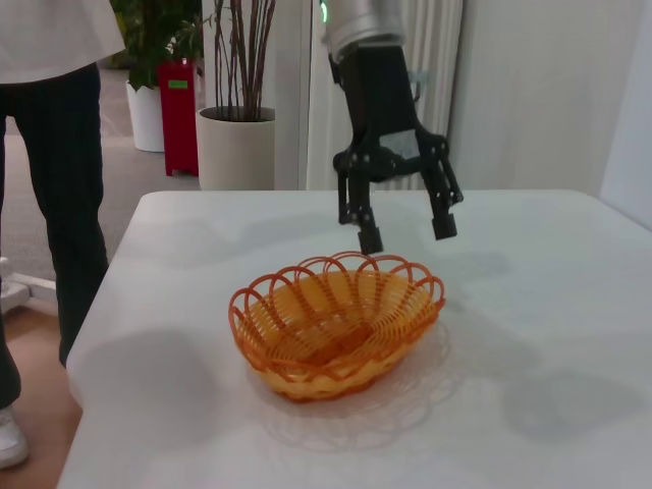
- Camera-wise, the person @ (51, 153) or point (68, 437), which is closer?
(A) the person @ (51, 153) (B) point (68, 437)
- A
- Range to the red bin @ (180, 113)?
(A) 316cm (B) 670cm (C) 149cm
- A
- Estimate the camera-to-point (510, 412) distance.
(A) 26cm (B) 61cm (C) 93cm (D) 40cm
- D
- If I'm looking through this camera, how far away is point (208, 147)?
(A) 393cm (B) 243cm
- B
